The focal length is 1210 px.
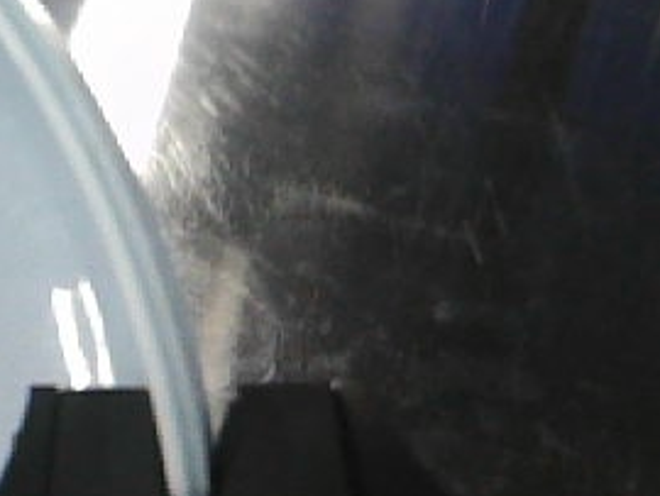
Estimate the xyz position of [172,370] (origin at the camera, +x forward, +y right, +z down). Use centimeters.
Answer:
(10.5, -1.4, 1.1)

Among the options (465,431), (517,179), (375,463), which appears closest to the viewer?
(375,463)

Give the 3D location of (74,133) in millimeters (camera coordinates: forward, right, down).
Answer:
(109, -23, -10)

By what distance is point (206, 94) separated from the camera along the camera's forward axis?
17.17 inches

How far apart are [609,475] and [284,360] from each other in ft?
0.32

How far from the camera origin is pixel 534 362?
0.37 meters

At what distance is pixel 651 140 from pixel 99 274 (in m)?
0.32

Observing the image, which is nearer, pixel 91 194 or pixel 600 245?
pixel 91 194

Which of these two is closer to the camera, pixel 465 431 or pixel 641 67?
pixel 465 431

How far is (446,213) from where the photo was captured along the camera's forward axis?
40.2 centimetres

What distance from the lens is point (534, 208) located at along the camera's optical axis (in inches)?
15.75

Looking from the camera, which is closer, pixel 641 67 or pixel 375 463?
pixel 375 463

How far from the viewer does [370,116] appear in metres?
0.43

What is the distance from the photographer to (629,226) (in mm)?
394

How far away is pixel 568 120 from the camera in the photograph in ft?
1.37

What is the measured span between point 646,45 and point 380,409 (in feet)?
0.55

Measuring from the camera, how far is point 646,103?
16.57 inches

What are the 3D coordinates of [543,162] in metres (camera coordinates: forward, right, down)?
(0.410, 0.070, -0.029)

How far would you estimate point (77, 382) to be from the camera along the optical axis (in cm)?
13.0

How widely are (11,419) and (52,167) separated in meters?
0.03

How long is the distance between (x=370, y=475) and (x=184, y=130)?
0.34 meters

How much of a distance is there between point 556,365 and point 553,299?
0.074ft

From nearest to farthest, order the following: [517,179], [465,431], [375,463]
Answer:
[375,463] < [465,431] < [517,179]
